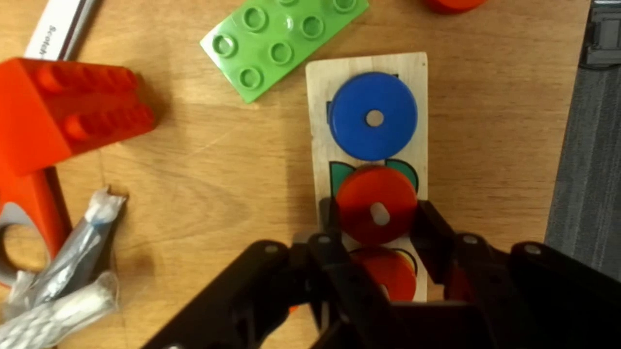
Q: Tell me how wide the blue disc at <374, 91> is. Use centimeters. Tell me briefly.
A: Looks like 3.7 centimeters.
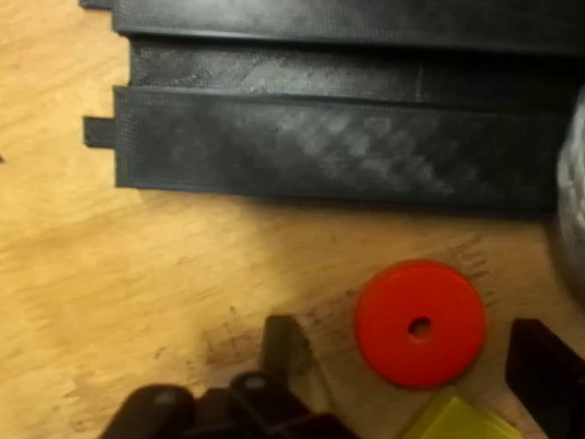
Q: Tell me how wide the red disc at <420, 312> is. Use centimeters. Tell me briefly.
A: Looks like 3.6 centimeters.
